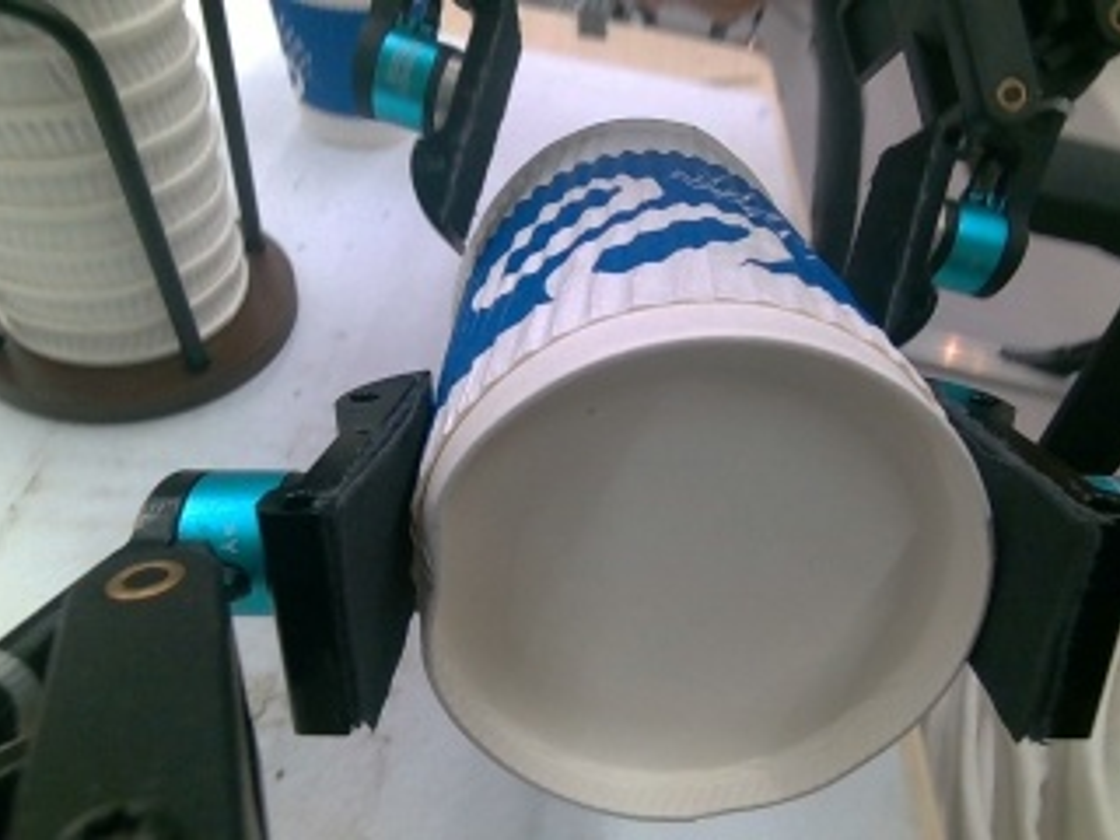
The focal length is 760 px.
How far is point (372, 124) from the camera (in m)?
0.359
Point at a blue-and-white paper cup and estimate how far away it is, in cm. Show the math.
Position in the image: (701, 509)
Endpoints: (435, 679), (867, 322)
Apparent span = √((867 − 435)² + (679 − 322)²) = 560 px
Actual span ≈ 6.0 cm
Distance = focal length × actual span ÷ apparent span = 760 × 6.0 ÷ 560 = 8.1 cm
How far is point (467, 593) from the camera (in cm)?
8.2
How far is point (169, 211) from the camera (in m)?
0.219
